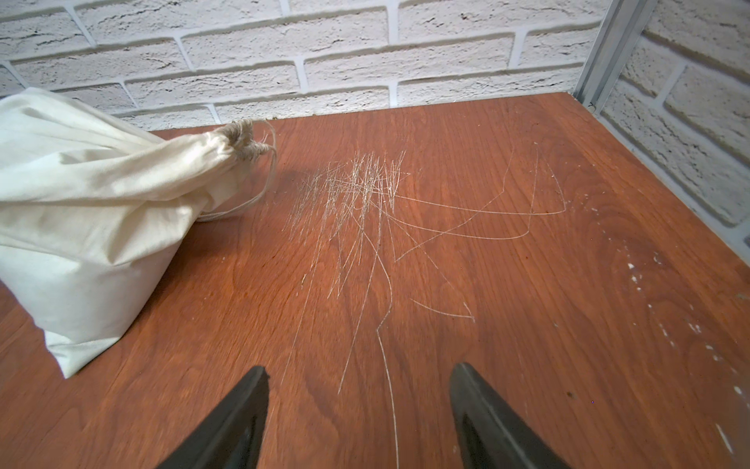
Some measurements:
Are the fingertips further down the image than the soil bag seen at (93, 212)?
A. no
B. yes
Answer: B
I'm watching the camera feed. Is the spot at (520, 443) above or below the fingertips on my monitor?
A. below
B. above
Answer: A
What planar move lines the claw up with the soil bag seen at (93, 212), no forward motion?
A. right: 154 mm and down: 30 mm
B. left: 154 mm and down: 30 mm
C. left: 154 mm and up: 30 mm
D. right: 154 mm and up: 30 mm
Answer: C
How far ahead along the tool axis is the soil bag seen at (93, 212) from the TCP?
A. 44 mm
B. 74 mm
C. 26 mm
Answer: B
